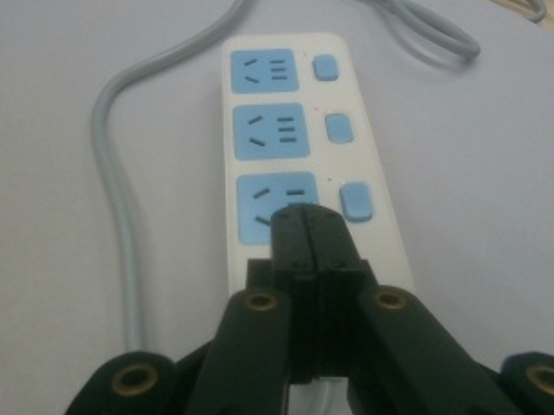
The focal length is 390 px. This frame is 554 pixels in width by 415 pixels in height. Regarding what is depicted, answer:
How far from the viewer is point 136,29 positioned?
264mm

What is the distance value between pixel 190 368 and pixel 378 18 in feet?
0.927

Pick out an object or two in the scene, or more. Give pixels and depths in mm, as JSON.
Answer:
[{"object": "strip", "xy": [302, 148], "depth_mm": 179}]

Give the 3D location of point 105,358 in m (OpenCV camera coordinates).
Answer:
(-0.070, 0.062, 0.157)

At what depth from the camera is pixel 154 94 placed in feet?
0.767

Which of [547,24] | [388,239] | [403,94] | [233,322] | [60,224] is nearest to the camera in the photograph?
[233,322]

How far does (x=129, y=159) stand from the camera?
20.9cm

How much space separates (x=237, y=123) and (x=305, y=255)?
113mm

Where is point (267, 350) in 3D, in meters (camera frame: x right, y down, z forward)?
(-0.001, 0.022, 0.060)

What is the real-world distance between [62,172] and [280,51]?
13.3 cm

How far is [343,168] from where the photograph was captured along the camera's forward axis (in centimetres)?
17.5

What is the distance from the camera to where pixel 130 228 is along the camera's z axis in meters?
0.184

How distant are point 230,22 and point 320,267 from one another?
0.768 feet

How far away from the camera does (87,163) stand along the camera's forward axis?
0.207 metres

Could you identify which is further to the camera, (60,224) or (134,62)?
(134,62)

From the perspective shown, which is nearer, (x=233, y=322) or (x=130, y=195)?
(x=233, y=322)

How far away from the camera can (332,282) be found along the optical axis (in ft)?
0.263

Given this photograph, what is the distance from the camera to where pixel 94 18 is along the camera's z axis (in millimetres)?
268
